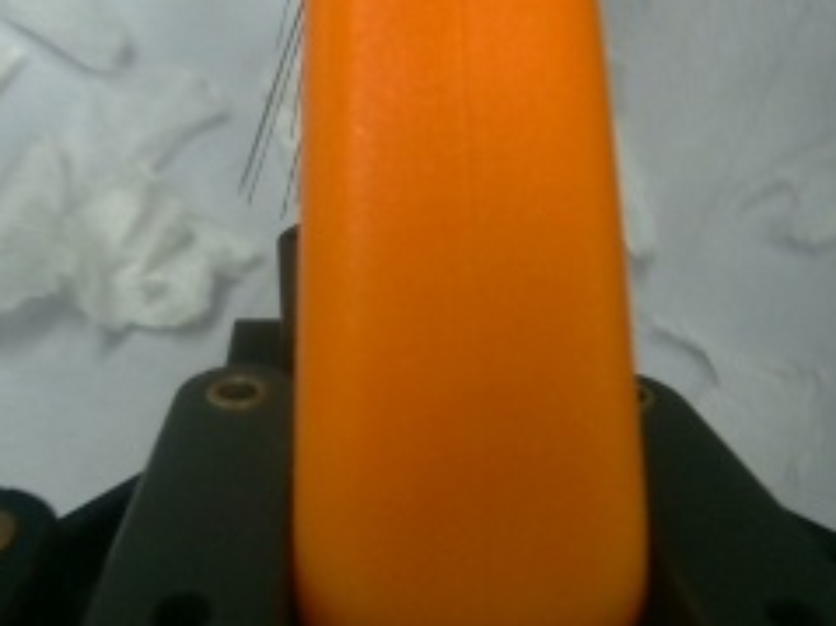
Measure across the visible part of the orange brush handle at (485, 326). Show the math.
Actual size ≈ 2.9 cm
Edges: (299, 326), (627, 326)
Size in pixels = 627 - 299 = 328 px
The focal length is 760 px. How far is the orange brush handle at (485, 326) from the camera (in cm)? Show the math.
Depth = focal length · actual size / size in pixels = 760 · 2.9 / 328 = 6.7 cm
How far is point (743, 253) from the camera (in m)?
0.197
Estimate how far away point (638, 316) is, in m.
0.193
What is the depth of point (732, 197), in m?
0.203
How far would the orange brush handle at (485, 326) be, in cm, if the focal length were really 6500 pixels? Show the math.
Depth = focal length · actual size / size in pixels = 6500 · 2.9 / 328 = 57.5 cm
